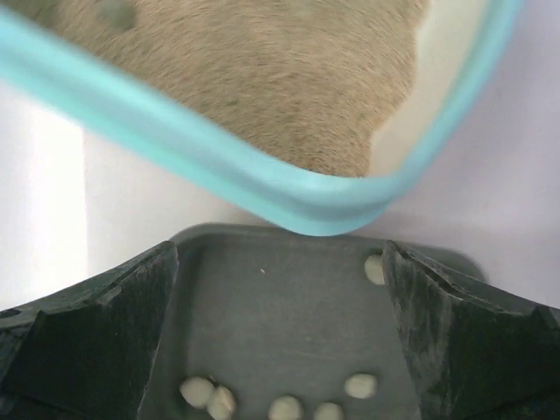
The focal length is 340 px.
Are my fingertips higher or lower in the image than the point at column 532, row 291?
higher
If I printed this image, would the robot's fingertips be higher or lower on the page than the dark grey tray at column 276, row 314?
higher
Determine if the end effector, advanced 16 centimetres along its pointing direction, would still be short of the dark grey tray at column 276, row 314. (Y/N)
N
